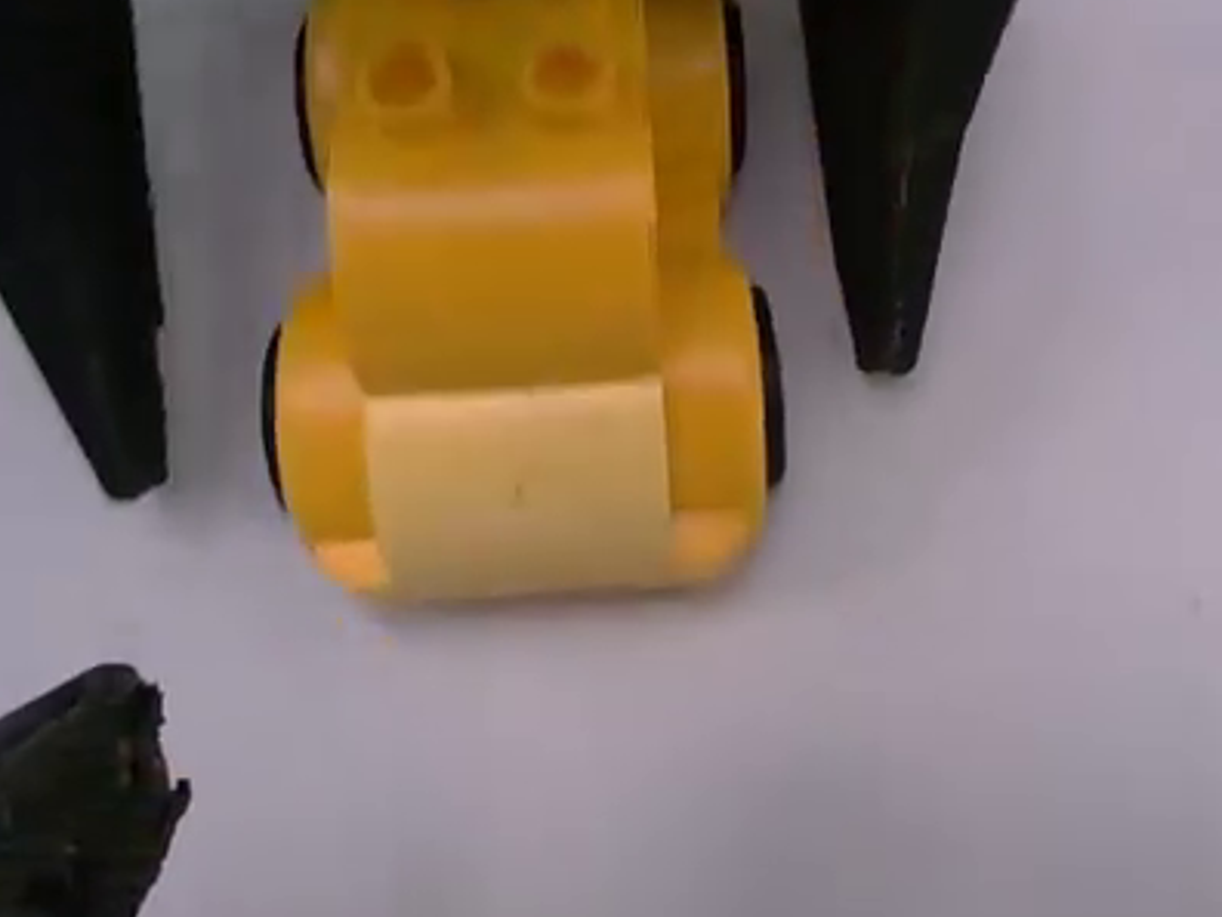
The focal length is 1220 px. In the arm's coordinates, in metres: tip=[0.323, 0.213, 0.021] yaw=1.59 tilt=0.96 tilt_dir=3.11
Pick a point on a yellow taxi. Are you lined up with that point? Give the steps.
Yellow taxi: pixel (498, 267)
Spot straight below the gripper: (716, 811)
Offset right in the image ≈ -0.025 m
Offset up in the image ≈ 0.045 m
Image right, in the arm's axes = (cos(yaw), sin(yaw)) = (cos(1.59), sin(1.59)) = (-0.019, 1.000)
Image up, in the arm's axes = (-sin(yaw), cos(yaw)) = (-1.000, -0.019)
Move = offset right × image right + offset up × image up = -0.025 × (-0.019, 1.000) + 0.045 × (-1.000, -0.019) = (-0.045, -0.026) m
Target = tip + move = (0.323, 0.213) + (-0.045, -0.026) = (0.278, 0.187) m
Length of the move = √((-0.045)² + (-0.026)²) = 0.052 m
Lined up (within 0.02 m)? 0.052 ≥ 0.02, so no
